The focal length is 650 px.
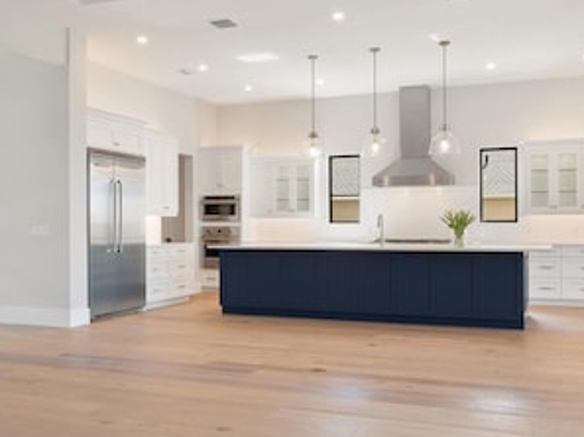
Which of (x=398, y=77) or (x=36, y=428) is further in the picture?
(x=398, y=77)

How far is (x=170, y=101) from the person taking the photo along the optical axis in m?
10.1

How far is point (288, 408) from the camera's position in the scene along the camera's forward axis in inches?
147

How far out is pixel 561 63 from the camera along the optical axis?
875cm

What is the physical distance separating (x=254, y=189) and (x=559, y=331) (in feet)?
17.9

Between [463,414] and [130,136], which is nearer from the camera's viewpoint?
[463,414]

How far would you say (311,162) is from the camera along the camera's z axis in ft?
34.2

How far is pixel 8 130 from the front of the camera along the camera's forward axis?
7164 millimetres

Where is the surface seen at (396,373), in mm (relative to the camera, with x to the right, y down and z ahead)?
(742, 1113, 4691)

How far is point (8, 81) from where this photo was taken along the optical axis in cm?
717

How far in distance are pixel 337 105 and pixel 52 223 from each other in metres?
5.27

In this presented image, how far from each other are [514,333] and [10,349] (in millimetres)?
4772

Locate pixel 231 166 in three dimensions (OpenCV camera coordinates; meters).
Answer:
(-1.00, -0.82, 10.55)

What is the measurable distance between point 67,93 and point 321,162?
466 cm

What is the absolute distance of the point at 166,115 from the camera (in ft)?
32.7

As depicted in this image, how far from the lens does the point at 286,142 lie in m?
10.9

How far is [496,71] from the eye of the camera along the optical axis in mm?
9125

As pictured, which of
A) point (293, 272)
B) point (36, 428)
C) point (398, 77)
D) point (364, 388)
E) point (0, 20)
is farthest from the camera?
point (398, 77)

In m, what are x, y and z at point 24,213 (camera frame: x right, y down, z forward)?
(-2.93, -0.05, 7.05)

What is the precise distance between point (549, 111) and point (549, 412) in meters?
6.77

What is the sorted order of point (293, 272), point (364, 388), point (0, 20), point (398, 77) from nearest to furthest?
point (364, 388)
point (0, 20)
point (293, 272)
point (398, 77)

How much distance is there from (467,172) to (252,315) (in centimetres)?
404

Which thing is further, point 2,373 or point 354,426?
point 2,373
